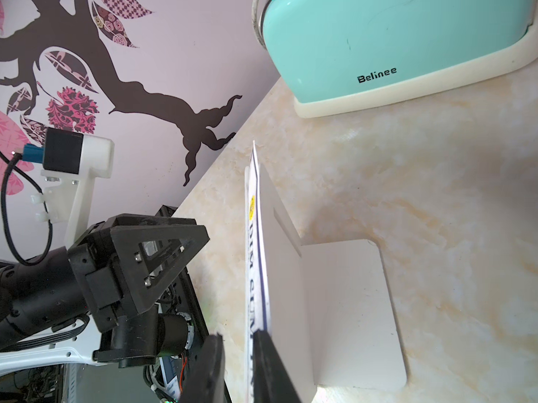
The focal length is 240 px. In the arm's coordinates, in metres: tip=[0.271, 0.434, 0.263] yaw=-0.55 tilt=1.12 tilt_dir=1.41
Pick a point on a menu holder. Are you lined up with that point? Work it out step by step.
Menu holder: pixel (349, 312)
Where the gripper would land if lowered straight down: (379, 356)
Error right in the picture ~ -0.020 m
Error up in the picture ~ 0.045 m
Picture right, in the arm's axes = (cos(yaw), sin(yaw)) = (cos(-0.55), sin(-0.55)) = (0.853, -0.523)
Picture up, in the arm's axes = (-sin(yaw), cos(yaw)) = (0.523, 0.853)
Move = error right * picture right + error up * picture up = -0.020 * (0.853, -0.523) + 0.045 * (0.523, 0.853) = (0.006, 0.049) m
New position = tip + move = (0.271, 0.434) + (0.006, 0.049) = (0.277, 0.483) m
Length of the move = sqrt(0.006**2 + 0.049**2) = 0.049 m
Lined up (within 0.02 m)? 0.049 >= 0.02, so no
